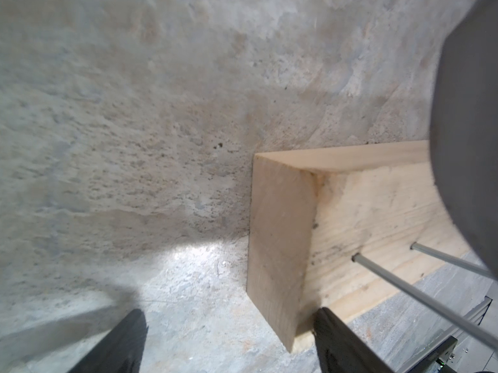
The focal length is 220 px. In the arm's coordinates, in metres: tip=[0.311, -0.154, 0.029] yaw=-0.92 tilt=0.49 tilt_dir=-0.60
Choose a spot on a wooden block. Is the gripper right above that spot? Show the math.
Wooden block: at (281, 241)
Where the gripper would land: (212, 284)
Offset right in the image ≈ 0.021 m
Offset up in the image ≈ 0.031 m
Image right, in the arm's axes = (cos(yaw), sin(yaw)) = (cos(-0.92), sin(-0.92)) = (0.606, -0.796)
Image up, in the arm's axes = (-sin(yaw), cos(yaw)) = (0.796, 0.606)
Move = offset right · image right + offset up · image up = 0.021 · (0.606, -0.796) + 0.031 · (0.796, 0.606) = (0.037, 0.002) m
Target = tip + move = (0.311, -0.154) + (0.037, 0.002) = (0.348, -0.152) m
Distance to move = √(0.037² + 0.002²) = 0.037 m
Lined up (within 0.02 m)? 0.037 ≥ 0.02, so no
